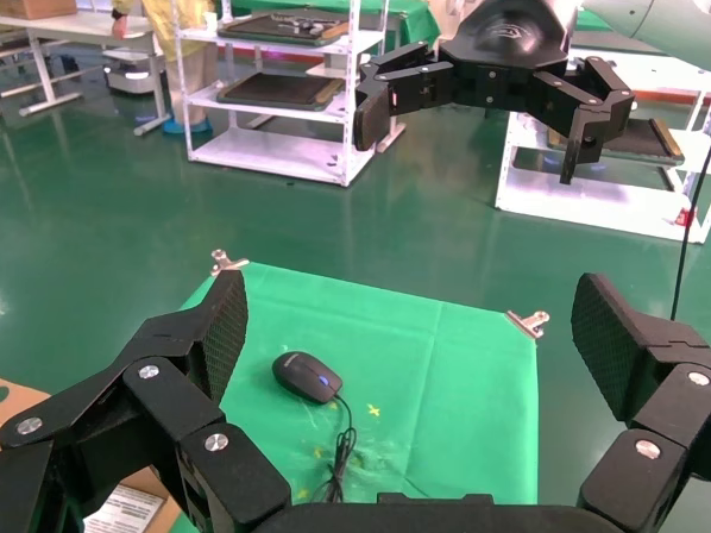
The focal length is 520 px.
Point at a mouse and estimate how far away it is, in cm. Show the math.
Position in the image: (304, 377)
Endpoints: (278, 358), (334, 395)
Apparent size = sqrt((334 - 278)^2 + (395 - 358)^2) = 67 px
Physical size ≈ 9.8 cm
Depth = focal length * physical size / apparent size = 520 * 9.8 / 67 = 76.1 cm
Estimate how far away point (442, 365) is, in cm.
78.5
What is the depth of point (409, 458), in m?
0.65
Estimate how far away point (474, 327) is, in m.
0.86
